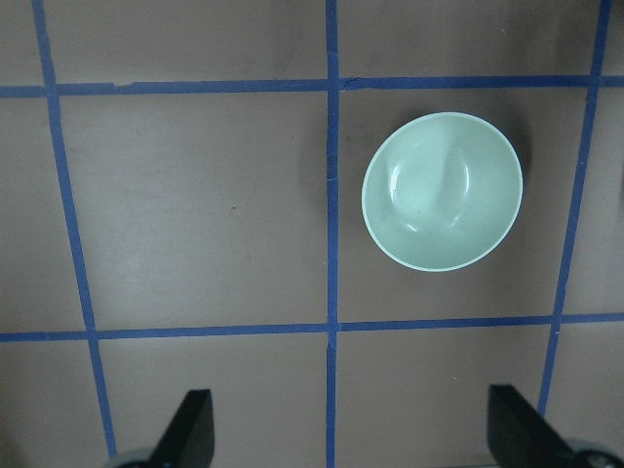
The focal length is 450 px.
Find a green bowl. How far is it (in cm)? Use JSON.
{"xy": [443, 187], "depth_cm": 42.8}
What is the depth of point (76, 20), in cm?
37.7
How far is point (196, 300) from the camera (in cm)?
45.8
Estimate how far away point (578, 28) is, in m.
0.40
